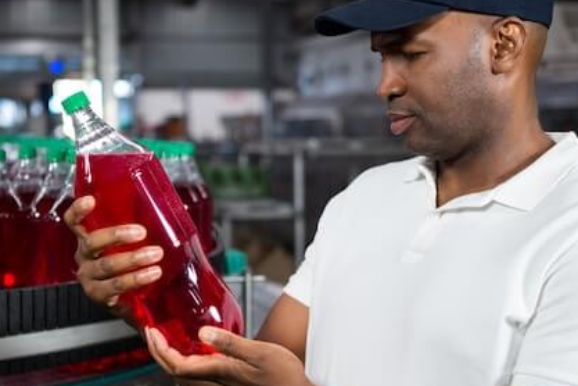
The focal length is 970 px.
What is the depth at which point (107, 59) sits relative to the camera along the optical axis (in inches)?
168

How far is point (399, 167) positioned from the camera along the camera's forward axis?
1.23 m

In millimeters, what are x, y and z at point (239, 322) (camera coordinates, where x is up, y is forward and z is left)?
(-144, 1074, 55)

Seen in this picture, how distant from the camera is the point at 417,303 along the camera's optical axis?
3.34 ft

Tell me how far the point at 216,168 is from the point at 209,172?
78 millimetres

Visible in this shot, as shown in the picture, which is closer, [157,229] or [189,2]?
[157,229]

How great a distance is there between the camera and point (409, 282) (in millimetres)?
1045

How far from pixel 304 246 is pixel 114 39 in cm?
214

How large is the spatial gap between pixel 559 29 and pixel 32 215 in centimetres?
482

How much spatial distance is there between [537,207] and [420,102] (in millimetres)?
163

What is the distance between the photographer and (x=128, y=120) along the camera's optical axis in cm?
1173

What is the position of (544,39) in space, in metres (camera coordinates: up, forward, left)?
(0.16, 1.05, -0.27)

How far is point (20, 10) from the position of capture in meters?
15.6

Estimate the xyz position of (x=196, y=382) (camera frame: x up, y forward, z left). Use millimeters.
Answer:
(-226, 1150, 111)

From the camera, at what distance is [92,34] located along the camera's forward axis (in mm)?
4812

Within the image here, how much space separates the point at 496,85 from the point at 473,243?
0.17m

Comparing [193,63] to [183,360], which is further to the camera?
[193,63]

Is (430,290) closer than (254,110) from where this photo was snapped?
Yes

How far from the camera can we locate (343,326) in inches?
43.6

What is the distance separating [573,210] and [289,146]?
16.3ft

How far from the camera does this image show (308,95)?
10660mm
